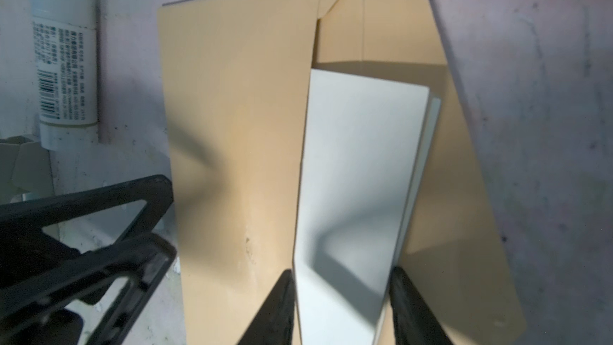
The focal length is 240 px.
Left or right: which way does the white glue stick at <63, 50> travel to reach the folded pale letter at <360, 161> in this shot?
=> right
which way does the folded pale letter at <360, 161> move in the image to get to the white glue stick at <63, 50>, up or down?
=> up
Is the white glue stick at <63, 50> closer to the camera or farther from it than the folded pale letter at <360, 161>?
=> farther
